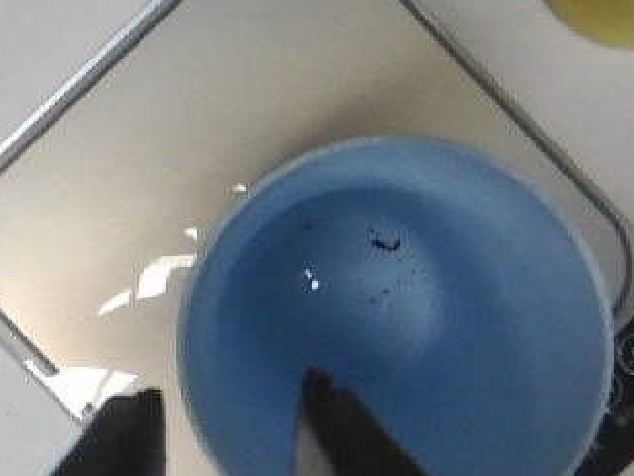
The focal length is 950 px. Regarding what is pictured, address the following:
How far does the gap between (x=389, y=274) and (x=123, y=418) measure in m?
0.144

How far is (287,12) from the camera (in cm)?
24.6

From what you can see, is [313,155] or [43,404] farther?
[43,404]

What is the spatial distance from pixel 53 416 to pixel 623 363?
0.536 ft

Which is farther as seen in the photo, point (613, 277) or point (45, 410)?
point (45, 410)

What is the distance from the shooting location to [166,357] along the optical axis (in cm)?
24.8

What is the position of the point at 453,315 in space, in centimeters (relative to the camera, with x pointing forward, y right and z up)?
(23.4, 3.2, -1.8)

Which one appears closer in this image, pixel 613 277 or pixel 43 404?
pixel 613 277

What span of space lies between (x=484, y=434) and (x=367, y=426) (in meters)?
0.097

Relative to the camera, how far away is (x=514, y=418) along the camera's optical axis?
19.6cm

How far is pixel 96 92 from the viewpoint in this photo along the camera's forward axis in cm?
24.2

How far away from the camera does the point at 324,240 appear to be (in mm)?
245

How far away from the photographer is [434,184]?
0.193 meters

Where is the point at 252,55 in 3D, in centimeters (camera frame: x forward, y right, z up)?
(24.5, -1.7, 4.7)

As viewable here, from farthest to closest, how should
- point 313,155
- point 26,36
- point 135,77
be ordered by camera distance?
point 26,36
point 135,77
point 313,155

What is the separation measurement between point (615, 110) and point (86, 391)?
17.1 cm

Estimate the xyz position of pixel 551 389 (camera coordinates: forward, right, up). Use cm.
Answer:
(18.7, 4.4, -2.9)

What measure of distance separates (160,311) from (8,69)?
8.9 cm

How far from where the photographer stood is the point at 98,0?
0.905 feet

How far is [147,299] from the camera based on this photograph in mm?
246

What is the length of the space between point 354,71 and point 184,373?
11.3 centimetres

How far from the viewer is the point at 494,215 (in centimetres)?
18.8

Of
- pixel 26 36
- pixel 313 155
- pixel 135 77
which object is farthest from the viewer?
pixel 26 36
